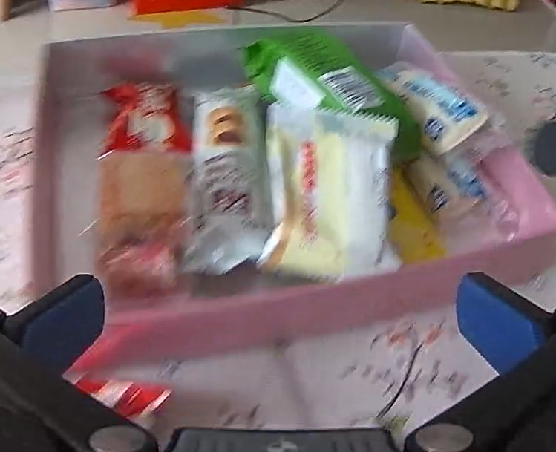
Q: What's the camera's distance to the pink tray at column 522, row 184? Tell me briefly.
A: Somewhere near 11.2 inches.
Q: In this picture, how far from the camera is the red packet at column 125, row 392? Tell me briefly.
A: 8.1 inches, roughly.
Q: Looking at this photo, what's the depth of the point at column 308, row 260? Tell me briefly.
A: It's about 9.5 inches away.
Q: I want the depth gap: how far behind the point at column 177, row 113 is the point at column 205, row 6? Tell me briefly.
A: It's 29.2 inches farther away.
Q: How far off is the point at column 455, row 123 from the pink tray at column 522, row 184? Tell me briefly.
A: It's about 2.0 inches.
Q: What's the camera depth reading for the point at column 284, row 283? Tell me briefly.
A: It's 10.1 inches away.
